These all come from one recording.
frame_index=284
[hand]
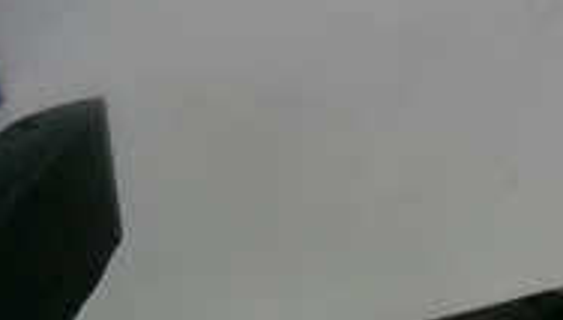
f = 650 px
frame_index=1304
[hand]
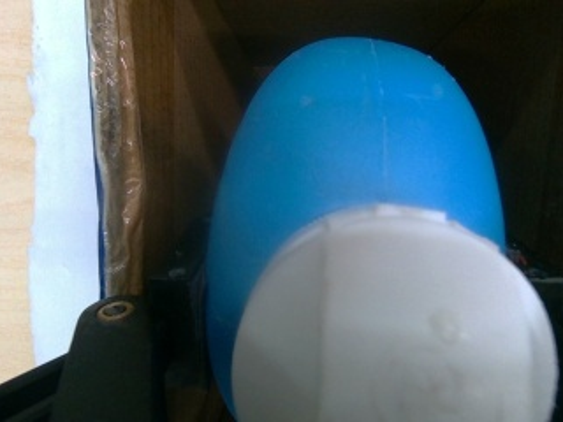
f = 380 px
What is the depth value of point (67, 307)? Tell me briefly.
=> That's 9.9 inches.
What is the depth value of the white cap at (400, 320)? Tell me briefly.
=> About 2.0 inches.
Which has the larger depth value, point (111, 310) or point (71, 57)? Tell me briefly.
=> That would be point (71, 57).
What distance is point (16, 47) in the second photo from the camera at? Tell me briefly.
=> It's 9.7 inches away.
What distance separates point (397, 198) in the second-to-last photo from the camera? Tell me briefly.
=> About 10.4 inches from the camera.
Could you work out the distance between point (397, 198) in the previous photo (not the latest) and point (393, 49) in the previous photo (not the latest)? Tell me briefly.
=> It's about 2.4 inches.
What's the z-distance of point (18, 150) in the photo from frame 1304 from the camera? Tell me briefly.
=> Close to 10.0 inches.
